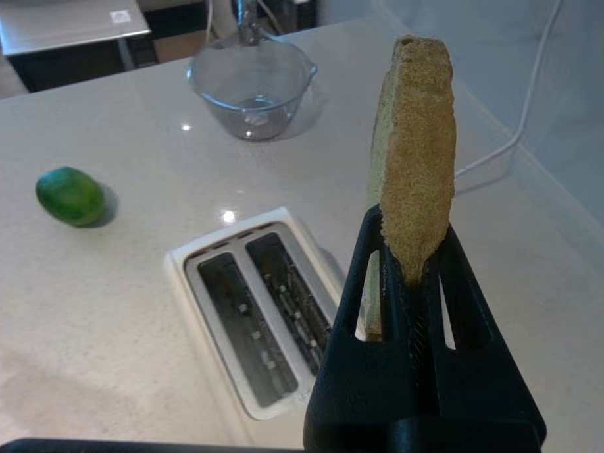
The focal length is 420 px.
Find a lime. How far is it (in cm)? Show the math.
Pixel: (70, 195)
Endpoints: (47, 172), (95, 220)
Apparent size = √((95 − 47)² + (220 − 172)²) = 68 px
Physical size ≈ 8.1 cm
Distance from the camera = focal length × physical size ÷ apparent size = 420 × 8.1 ÷ 68 = 50.0 cm
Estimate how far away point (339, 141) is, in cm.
66.8
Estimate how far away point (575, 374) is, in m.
0.505
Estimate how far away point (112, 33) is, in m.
1.641
